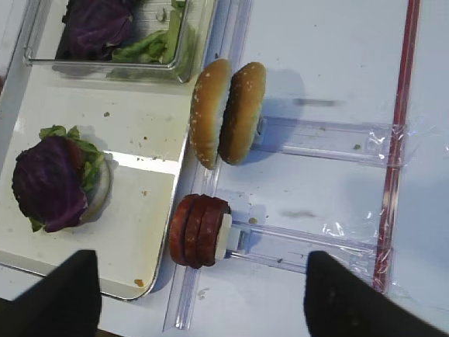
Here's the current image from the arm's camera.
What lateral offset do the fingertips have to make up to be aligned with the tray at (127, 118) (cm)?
left by 8.4cm
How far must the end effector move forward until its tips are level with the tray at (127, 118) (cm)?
32.9cm
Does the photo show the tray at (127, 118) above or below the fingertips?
above
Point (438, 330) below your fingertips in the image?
yes
